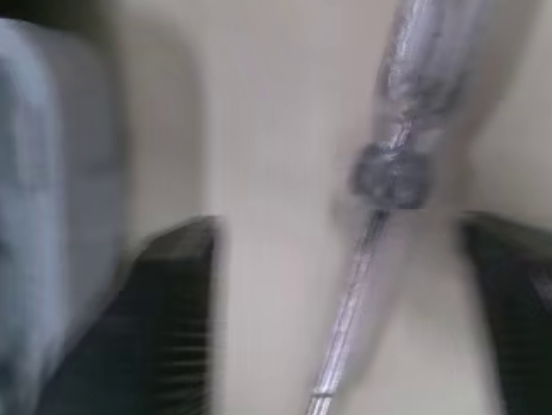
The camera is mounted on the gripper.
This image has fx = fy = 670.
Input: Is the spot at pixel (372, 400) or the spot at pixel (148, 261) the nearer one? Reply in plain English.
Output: The spot at pixel (148, 261), it seems.
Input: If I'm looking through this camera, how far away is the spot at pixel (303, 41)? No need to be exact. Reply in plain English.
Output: The camera is 11 cm from the spot at pixel (303, 41).
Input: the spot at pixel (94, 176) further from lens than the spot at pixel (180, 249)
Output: Yes
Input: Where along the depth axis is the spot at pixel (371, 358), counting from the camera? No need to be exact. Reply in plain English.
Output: Looks like 11 cm.
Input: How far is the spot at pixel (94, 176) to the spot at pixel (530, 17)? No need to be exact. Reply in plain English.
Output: Approximately 8 cm.
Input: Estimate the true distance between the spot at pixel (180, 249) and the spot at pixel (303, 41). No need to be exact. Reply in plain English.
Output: approx 4 cm
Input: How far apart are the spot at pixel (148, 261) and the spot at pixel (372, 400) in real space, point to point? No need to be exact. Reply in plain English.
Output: They're about 5 cm apart.
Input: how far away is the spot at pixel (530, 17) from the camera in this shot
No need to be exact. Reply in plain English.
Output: It's about 9 cm away.
